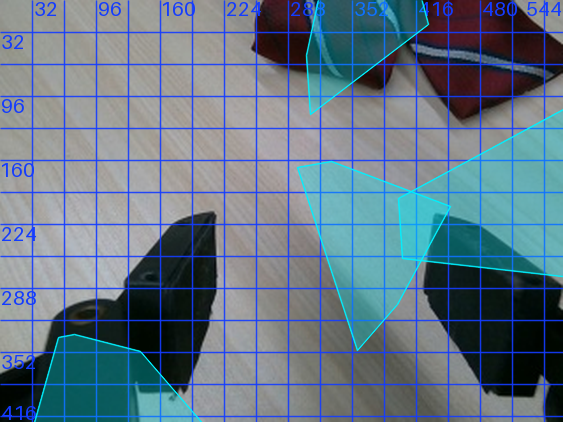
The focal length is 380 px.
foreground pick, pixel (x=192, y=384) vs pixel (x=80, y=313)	pixel (x=80, y=313)
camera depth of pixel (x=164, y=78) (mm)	191
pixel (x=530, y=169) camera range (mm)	157
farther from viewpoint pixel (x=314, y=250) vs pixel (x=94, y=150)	pixel (x=94, y=150)
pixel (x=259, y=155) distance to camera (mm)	172
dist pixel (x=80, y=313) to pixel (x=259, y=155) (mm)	118
